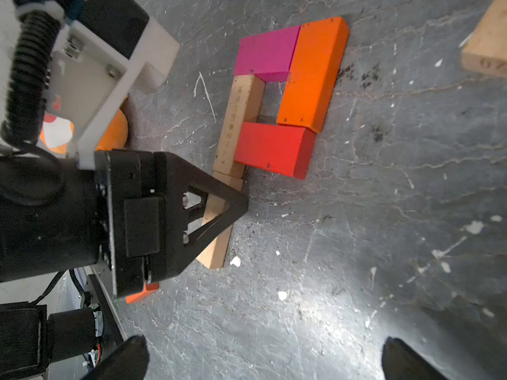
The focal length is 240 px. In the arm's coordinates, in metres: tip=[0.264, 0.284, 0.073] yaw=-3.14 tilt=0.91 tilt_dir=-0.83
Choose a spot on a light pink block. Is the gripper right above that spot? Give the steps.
Light pink block: pixel (265, 53)
Going straight down, the gripper lands at: (341, 315)
Error right in the picture: about -0.044 m
Error up in the picture: about 0.172 m
Picture right, in the arm's axes = (cos(yaw), sin(yaw)) = (cos(-3.14), sin(-3.14)) = (-1.000, -0.002)
Picture up, in the arm's axes = (-sin(yaw), cos(yaw)) = (0.002, -1.000)
Move = error right * picture right + error up * picture up = -0.044 * (-1.000, -0.002) + 0.172 * (0.002, -1.000) = (0.044, -0.172) m
Target = tip + move = (0.264, 0.284) + (0.044, -0.172) = (0.308, 0.112) m
Distance to move = sqrt(0.044^2 + (-0.172)^2) = 0.178 m
Lined up (within 0.02 m)? 0.178 >= 0.02, so no
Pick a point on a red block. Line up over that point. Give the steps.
Red block: pixel (275, 148)
Going straight down, the gripper lands at: (341, 315)
Error right in the picture: about -0.037 m
Error up in the picture: about 0.101 m
Picture right, in the arm's axes = (cos(yaw), sin(yaw)) = (cos(-3.14), sin(-3.14)) = (-1.000, -0.002)
Picture up, in the arm's axes = (-sin(yaw), cos(yaw)) = (0.002, -1.000)
Move = error right * picture right + error up * picture up = -0.037 * (-1.000, -0.002) + 0.101 * (0.002, -1.000) = (0.037, -0.101) m
Target = tip + move = (0.264, 0.284) + (0.037, -0.101) = (0.301, 0.183) m
Distance to move = sqrt(0.037^2 + (-0.101)^2) = 0.108 m
Already lined up (within 0.02 m)? 0.108 >= 0.02, so no
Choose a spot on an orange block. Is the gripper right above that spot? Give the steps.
Orange block: pixel (323, 36)
Going straight down, the gripper lands at: (341, 315)
Error right in the picture: about 0.003 m
Error up in the picture: about 0.158 m
Picture right, in the arm's axes = (cos(yaw), sin(yaw)) = (cos(-3.14), sin(-3.14)) = (-1.000, -0.002)
Picture up, in the arm's axes = (-sin(yaw), cos(yaw)) = (0.002, -1.000)
Move = error right * picture right + error up * picture up = 0.003 * (-1.000, -0.002) + 0.158 * (0.002, -1.000) = (-0.003, -0.158) m
Target = tip + move = (0.264, 0.284) + (-0.003, -0.158) = (0.261, 0.126) m
Distance to move = sqrt((-0.003)^2 + (-0.158)^2) = 0.158 m
Lined up (within 0.02 m)? 0.158 >= 0.02, so no
